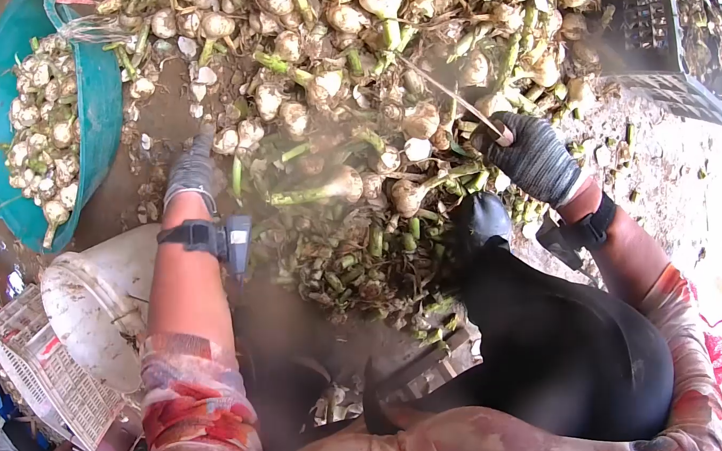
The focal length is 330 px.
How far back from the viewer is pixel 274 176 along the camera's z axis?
51.7 cm

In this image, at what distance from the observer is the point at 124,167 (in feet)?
1.737

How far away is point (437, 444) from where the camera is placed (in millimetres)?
188

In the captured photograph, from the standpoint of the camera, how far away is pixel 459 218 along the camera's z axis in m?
0.532

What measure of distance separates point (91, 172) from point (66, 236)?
0.125 meters

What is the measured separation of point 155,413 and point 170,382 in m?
0.034

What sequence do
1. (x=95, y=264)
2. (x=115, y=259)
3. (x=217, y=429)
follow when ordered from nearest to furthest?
1. (x=217, y=429)
2. (x=95, y=264)
3. (x=115, y=259)

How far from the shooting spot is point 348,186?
0.446 meters

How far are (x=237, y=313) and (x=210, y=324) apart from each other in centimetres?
36.7

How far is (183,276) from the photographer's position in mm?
291

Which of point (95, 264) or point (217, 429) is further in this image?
point (95, 264)

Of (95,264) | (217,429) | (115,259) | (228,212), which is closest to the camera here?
(217,429)

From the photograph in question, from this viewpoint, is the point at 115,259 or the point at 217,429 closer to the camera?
the point at 217,429

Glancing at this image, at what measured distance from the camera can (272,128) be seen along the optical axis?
0.488 meters

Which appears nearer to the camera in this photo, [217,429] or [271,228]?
[217,429]

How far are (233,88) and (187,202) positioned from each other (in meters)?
0.247

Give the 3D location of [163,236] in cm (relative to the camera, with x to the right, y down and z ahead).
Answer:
(-21.0, 1.2, 30.6)

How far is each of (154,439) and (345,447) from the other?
0.163 metres

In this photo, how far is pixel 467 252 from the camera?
511 millimetres

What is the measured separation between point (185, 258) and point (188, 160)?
4.91 inches

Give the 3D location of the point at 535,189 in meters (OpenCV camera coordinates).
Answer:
(0.189, -0.039, 0.316)

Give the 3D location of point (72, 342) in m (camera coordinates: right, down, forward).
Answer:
(-0.542, 0.228, 0.412)

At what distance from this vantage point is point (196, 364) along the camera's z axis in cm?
25.2
